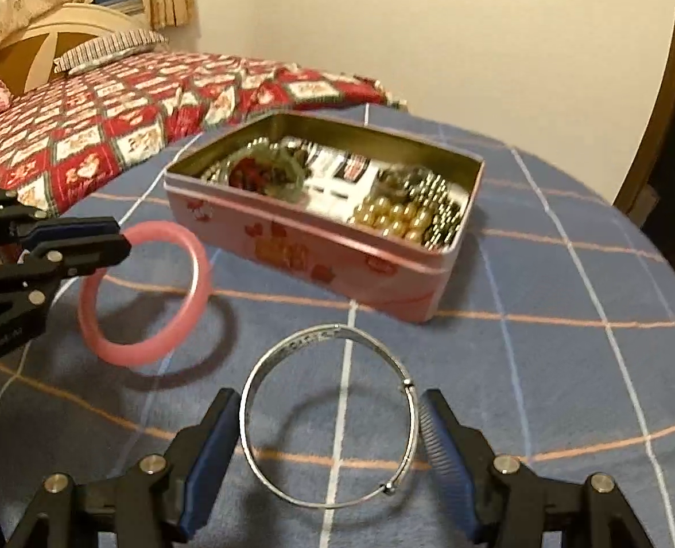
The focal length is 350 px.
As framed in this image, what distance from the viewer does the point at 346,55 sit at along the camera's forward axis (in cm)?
161.8

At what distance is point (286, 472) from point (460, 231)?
0.466 ft

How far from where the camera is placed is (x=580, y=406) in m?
0.151

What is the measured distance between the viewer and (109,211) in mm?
246

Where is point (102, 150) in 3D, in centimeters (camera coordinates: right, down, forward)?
(-31.1, -17.5, 37.5)

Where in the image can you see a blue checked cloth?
[566, 374]

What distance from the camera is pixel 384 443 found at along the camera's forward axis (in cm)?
13.9

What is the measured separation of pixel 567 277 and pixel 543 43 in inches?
48.38

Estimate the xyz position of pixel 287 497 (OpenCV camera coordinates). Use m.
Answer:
(-0.017, 0.078, 0.103)

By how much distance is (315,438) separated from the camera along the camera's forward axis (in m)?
0.140

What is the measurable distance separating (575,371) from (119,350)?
24.5cm

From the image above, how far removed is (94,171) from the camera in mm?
350

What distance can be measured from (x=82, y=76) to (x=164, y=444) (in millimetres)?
1826

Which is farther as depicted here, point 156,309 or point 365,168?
point 365,168

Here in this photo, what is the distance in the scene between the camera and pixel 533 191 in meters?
0.318

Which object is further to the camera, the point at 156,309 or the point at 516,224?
the point at 516,224

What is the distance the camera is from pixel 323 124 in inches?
11.98

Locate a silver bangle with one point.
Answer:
(279, 374)

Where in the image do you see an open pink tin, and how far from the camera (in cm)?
[314, 254], 19.4 cm

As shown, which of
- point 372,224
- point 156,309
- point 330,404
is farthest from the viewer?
point 372,224
